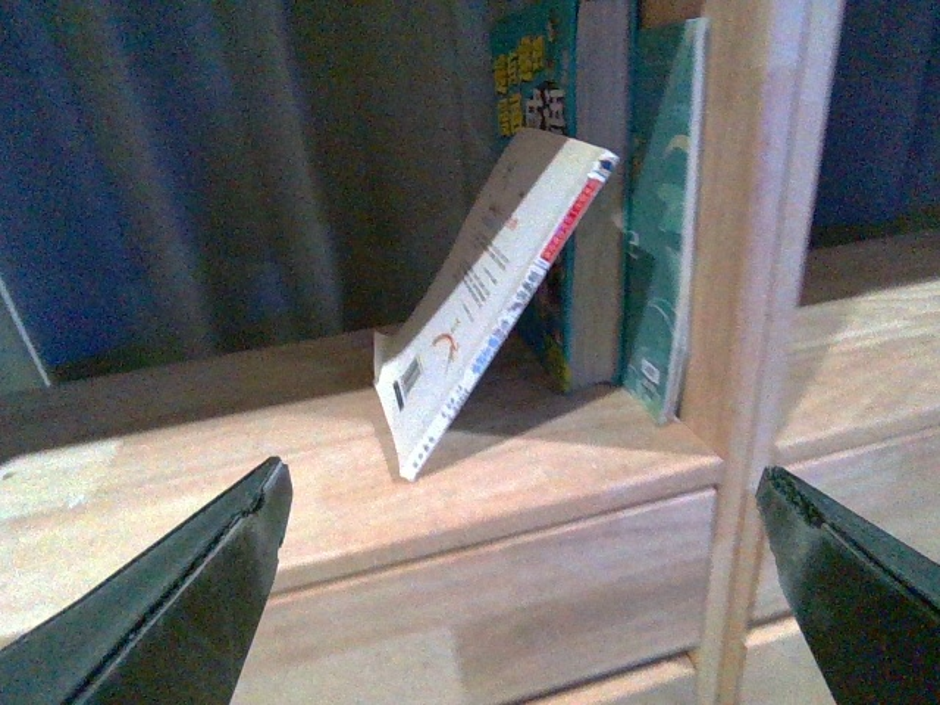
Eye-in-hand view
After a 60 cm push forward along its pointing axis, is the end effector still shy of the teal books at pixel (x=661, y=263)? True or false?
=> False.
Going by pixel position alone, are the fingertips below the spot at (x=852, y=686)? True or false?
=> False.
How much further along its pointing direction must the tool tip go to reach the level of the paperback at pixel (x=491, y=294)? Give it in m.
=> Around 0.223 m.
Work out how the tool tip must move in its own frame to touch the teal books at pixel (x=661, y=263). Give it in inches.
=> 4.0 in right, 2.0 in down, 9.5 in forward.
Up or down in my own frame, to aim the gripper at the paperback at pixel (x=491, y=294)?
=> Down.
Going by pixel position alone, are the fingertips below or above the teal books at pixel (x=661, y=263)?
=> Below.
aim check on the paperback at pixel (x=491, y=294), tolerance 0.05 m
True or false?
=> False.
